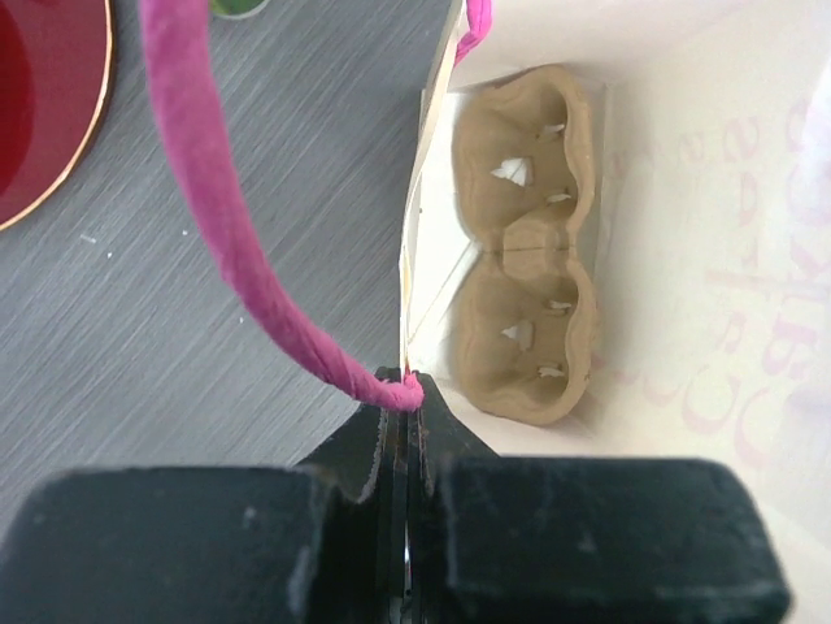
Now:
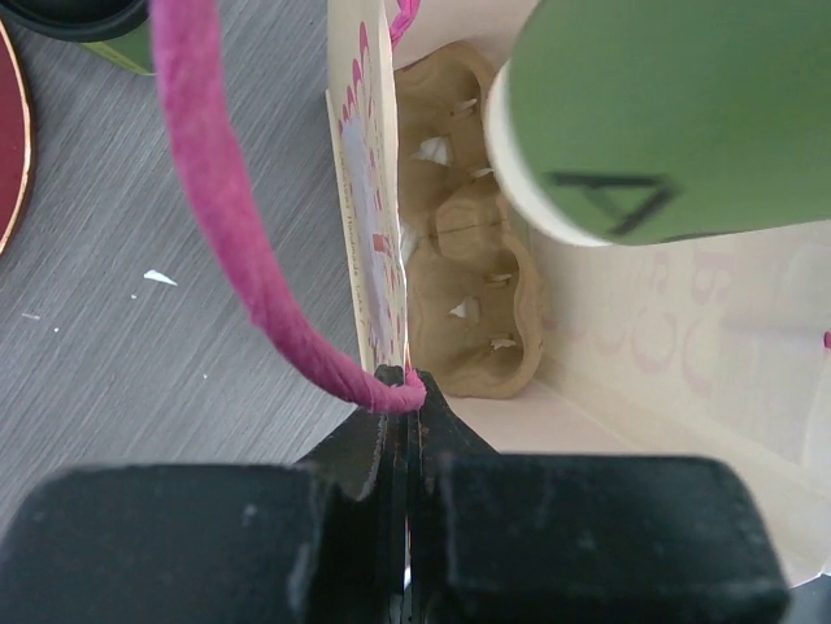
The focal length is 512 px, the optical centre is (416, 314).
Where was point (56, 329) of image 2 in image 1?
[109, 254]
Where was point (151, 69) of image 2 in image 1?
[230, 11]
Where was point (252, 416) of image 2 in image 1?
[281, 366]
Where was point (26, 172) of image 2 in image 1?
[102, 98]
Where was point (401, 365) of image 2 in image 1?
moved
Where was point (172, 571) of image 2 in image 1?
on the gripper
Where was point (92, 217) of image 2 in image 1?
[157, 151]
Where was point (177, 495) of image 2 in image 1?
on the gripper
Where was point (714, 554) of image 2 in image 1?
on the gripper
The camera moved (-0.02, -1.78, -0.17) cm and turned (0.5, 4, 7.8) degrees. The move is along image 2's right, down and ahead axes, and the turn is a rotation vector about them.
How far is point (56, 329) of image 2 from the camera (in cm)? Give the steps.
Match in image 1: (109, 254)
Lens distortion: small
Corrected for the turn = (109, 254) rotated by (-0.5, -4, -7.8) degrees = (53, 302)
Disparity in y = 302 - 329 = -27 px
Pixels from centre = 302 - 314 = -12 px
Depth = (focal length * move down - pixels from centre * move ahead) / disparity = (512 * (-1.78) - (-12) * (-0.17)) / (-27) = (-911.36 - 2.04) / (-27) = -913.4 / (-27) = 33.8 cm
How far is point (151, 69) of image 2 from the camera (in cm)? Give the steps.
Match in image 1: (230, 11)
Lens distortion: small
Corrected for the turn = (230, 11) rotated by (-0.5, -4, -7.8) degrees = (149, 39)
Disparity in y = 39 - 69 = -30 px
Pixels from centre = 39 - 314 = -275 px
Depth = (focal length * move down - pixels from centre * move ahead) / disparity = (512 * (-1.78) - (-275) * (-0.17)) / (-30) = (-911.36 - 46.75) / (-30) = -958.11 / (-30) = 31.9 cm
